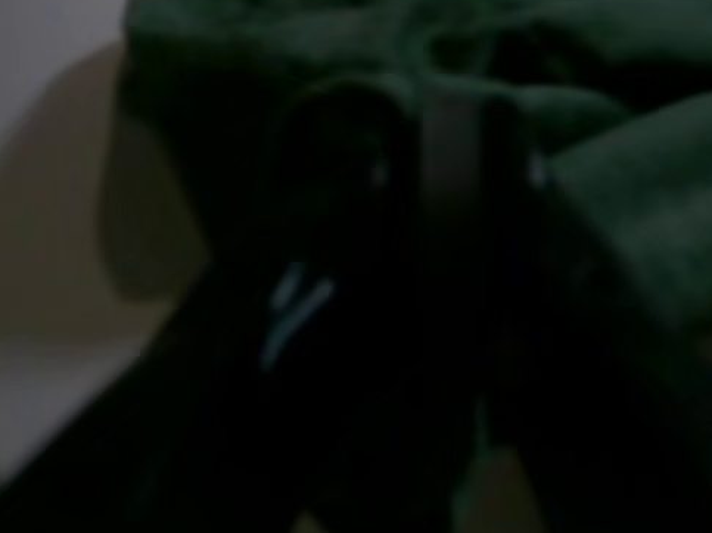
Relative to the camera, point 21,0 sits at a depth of 0.16 meters.
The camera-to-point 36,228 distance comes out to 0.16 meters.
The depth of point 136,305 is 0.16 meters.
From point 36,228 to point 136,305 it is 0.02 meters.
